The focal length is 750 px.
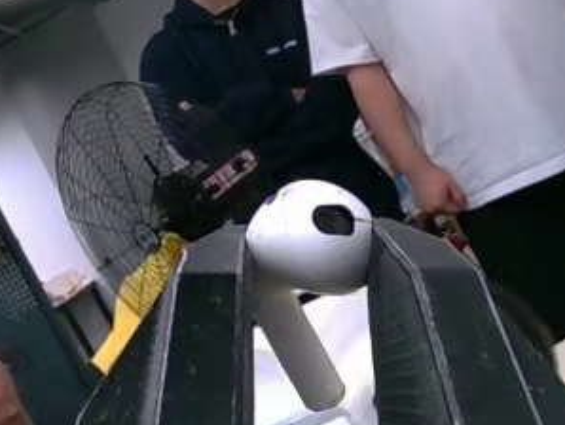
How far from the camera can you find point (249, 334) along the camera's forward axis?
7.8 cm

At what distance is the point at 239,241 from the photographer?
89mm

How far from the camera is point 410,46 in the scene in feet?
4.564

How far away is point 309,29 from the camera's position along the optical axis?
1.479 m

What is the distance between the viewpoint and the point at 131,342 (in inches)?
2.87

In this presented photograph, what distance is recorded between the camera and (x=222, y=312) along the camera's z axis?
0.244ft

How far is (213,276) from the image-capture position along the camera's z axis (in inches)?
3.16

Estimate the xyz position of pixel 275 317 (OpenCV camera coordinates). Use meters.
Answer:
(-0.001, 0.017, 0.121)

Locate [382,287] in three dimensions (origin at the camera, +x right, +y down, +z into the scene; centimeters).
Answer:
(1.2, 0.9, 9.3)

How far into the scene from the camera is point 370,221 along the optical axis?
0.333ft

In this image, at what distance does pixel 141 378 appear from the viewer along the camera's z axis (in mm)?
68

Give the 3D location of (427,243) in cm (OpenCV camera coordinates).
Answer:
(1.7, 0.4, 9.1)
